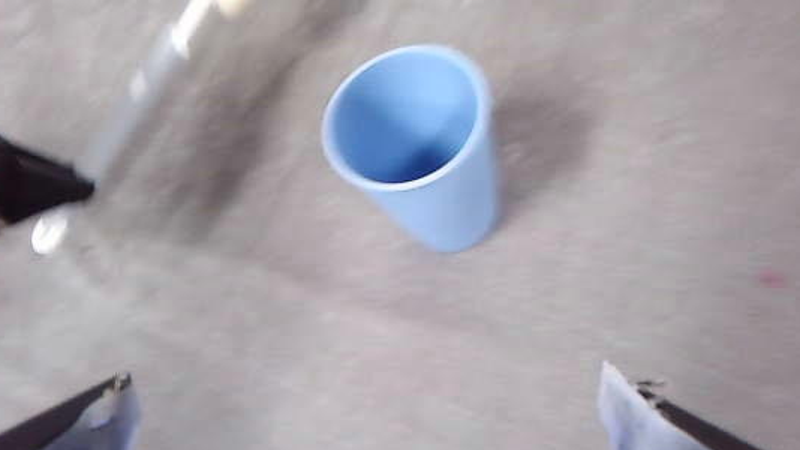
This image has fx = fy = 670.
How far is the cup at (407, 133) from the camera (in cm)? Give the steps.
Actual size ≈ 10.4 cm
Edges: (400, 48), (416, 239)
Size in pixels = √((416 - 400)² + (239 - 48)²) = 192 px
Depth = focal length × actual size / size in pixels = 670 × 10.4 / 192 = 36.3 cm
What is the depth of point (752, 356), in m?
0.341
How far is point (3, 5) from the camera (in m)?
0.670
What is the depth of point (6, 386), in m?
0.492
